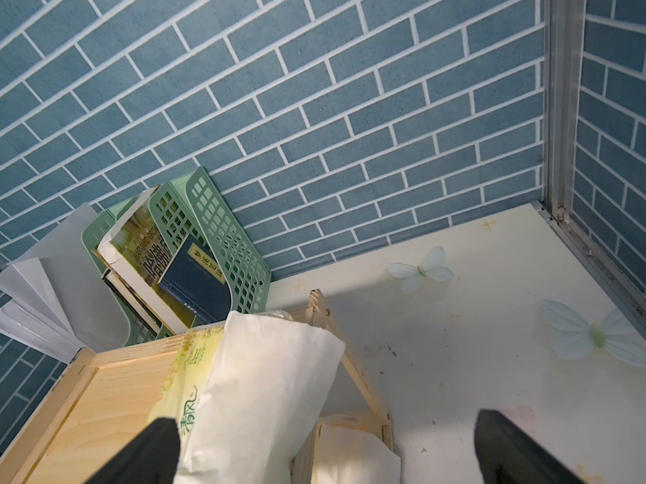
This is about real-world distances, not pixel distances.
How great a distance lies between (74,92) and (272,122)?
12.72 inches

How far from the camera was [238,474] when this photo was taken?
0.15 meters

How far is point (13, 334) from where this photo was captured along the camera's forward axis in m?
0.49

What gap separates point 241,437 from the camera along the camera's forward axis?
0.531 feet

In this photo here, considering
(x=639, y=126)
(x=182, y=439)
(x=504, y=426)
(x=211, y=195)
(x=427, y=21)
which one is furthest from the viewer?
(x=211, y=195)

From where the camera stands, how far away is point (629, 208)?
1.366 feet

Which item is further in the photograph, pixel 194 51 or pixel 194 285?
pixel 194 285

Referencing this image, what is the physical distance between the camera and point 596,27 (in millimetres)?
394

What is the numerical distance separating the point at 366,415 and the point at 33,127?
2.302ft

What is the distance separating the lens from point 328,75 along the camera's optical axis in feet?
1.58

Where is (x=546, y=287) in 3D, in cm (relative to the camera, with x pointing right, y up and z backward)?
(31.7, -6.1, -44.2)

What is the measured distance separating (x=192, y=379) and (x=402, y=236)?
51.8cm

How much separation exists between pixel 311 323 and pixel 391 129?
391 mm

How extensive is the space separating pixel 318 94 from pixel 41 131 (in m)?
0.49

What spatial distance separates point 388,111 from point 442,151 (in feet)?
0.40

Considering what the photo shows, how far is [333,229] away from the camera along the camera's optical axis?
25.59 inches

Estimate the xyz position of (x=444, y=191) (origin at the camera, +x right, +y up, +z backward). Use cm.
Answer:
(22.8, 8.9, -58.9)

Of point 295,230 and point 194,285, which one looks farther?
point 295,230

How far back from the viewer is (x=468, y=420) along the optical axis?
360 mm

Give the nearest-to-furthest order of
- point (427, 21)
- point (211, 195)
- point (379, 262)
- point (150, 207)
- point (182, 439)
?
point (182, 439) < point (427, 21) < point (150, 207) < point (211, 195) < point (379, 262)

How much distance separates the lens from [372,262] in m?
0.62

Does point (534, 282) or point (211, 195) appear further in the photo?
point (211, 195)

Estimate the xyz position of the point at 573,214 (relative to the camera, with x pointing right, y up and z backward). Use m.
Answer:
(0.441, 0.044, -0.551)
